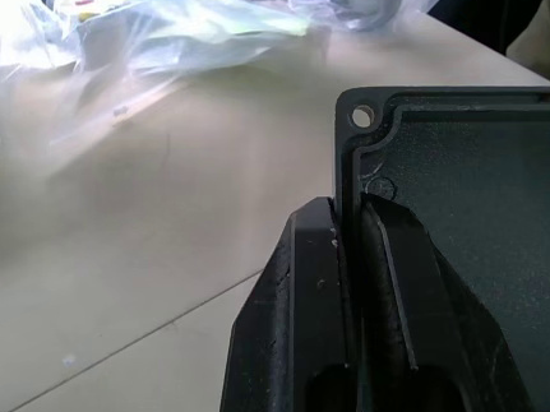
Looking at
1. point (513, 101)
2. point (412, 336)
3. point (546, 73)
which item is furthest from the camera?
point (546, 73)

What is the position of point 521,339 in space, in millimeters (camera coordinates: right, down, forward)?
(50, 27, 102)

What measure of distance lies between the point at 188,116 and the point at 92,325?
0.187 metres

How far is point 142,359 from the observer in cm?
21.9

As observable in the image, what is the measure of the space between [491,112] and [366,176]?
0.027 meters

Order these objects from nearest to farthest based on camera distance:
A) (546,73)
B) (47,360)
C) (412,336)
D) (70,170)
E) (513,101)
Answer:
(412,336) < (513,101) < (47,360) < (70,170) < (546,73)

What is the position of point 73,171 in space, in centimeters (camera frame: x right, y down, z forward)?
(-12.0, -2.1, 30.4)

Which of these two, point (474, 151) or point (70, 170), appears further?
point (70, 170)

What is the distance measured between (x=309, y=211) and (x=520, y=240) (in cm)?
4.7

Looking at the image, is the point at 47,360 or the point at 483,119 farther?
the point at 47,360

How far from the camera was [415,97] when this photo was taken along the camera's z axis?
9.2cm

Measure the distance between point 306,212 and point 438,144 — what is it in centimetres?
3.4

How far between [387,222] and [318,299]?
20 millimetres

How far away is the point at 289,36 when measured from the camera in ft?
1.346

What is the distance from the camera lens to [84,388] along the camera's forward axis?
0.206 metres

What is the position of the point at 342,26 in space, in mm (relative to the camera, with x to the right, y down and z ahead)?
(67, -177, 483)

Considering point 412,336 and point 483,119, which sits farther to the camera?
point 483,119

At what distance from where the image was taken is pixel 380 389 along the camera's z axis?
6.4cm

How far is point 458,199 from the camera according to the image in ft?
0.331

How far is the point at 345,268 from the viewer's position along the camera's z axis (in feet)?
0.232

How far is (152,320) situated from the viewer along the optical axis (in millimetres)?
233

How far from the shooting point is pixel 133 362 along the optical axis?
0.712 feet

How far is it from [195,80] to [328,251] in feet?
1.184
